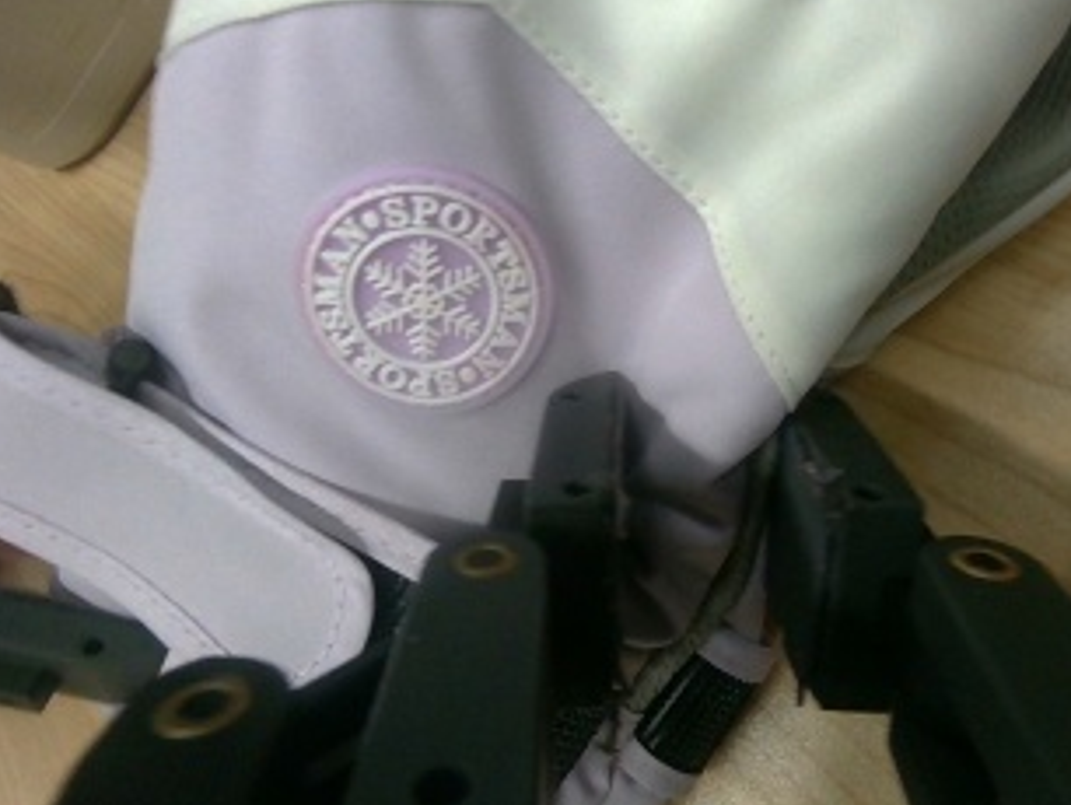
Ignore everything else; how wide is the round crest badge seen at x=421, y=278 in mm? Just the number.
29
